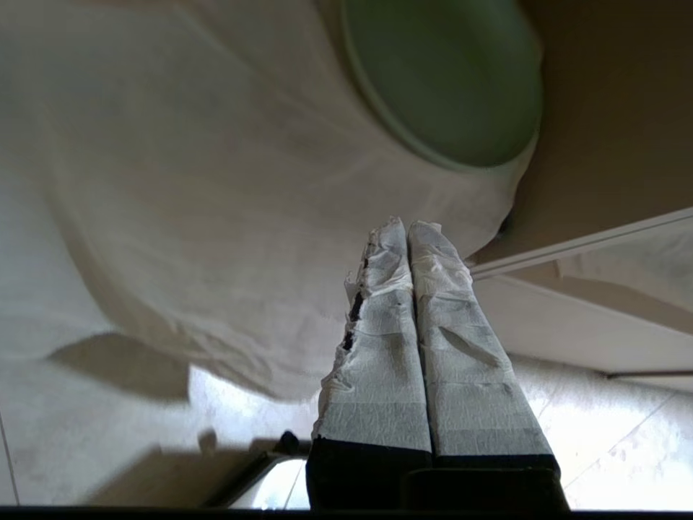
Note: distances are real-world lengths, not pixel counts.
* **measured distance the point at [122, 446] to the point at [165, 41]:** 544 mm
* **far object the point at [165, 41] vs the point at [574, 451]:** The point at [574, 451]
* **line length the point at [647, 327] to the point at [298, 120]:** 601 mm
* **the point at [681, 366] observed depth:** 952 mm
